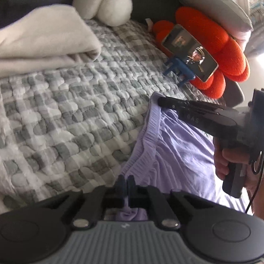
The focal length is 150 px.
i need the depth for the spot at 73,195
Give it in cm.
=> Approximately 8.5cm.
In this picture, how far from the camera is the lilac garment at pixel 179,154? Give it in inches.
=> Approximately 9.1in.
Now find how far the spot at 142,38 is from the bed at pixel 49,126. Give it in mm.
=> Approximately 347mm.
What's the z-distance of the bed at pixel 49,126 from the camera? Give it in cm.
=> Approximately 15.1cm.
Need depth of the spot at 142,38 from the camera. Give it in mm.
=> Approximately 358mm.
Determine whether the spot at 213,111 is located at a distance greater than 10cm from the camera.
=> Yes.
